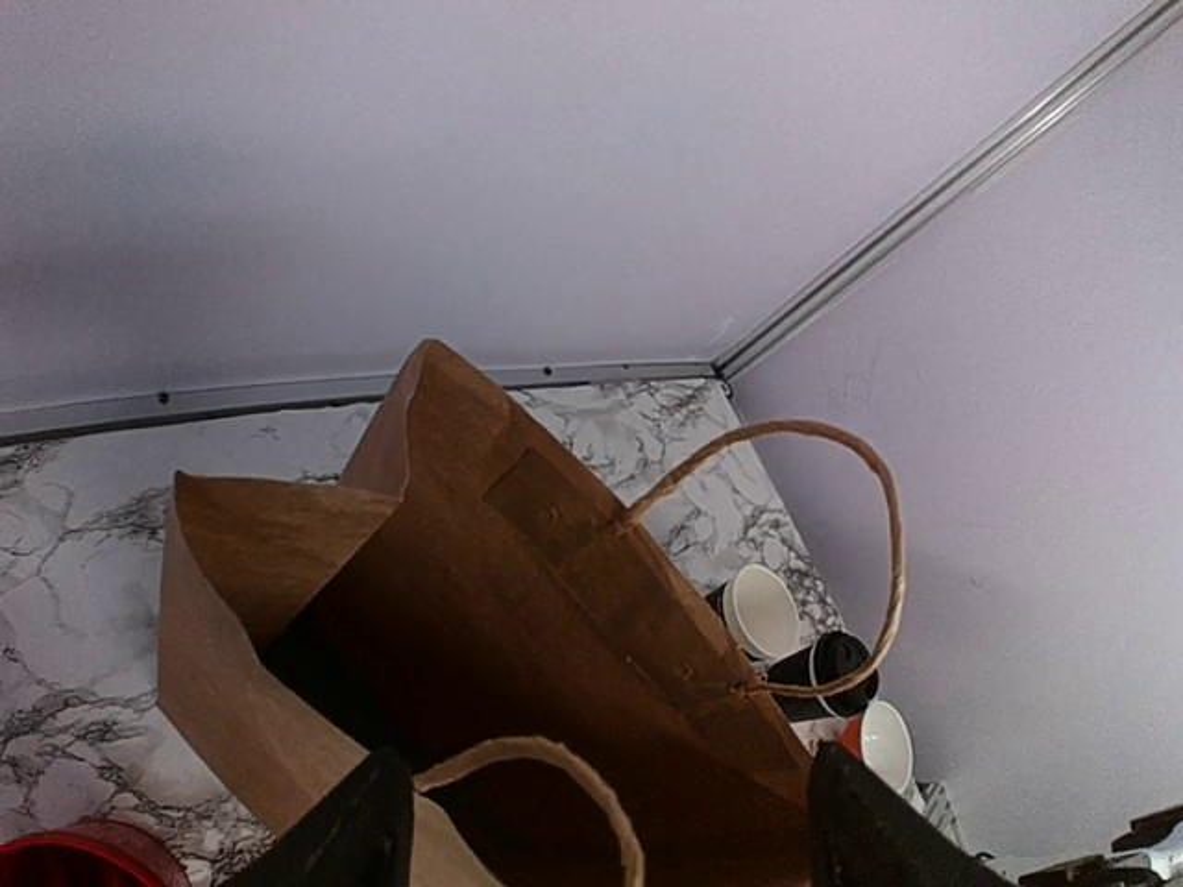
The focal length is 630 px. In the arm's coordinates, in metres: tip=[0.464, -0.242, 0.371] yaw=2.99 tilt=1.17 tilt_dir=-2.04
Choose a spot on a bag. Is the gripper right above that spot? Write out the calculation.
Bag: at (490, 592)
Spot straight below the gripper: (288, 806)
Offset right in the picture ≈ 0.037 m
Offset up in the picture ≈ 0.092 m
Picture right, in the arm's axes = (cos(yaw), sin(yaw)) = (cos(2.99), sin(2.99)) = (-0.989, 0.151)
Picture up, in the arm's axes = (-sin(yaw), cos(yaw)) = (-0.151, -0.989)
Move = offset right × picture right + offset up × picture up = 0.037 × (-0.989, 0.151) + 0.092 × (-0.151, -0.989) = (-0.050, -0.085) m
Goal = tip + move = (0.464, -0.242) + (-0.050, -0.085) = (0.414, -0.327) m
Length of the move = √((-0.050)² + (-0.085)²) = 0.099 m
Lined up (within 0.02 m)? 0.099 ≥ 0.02, so no
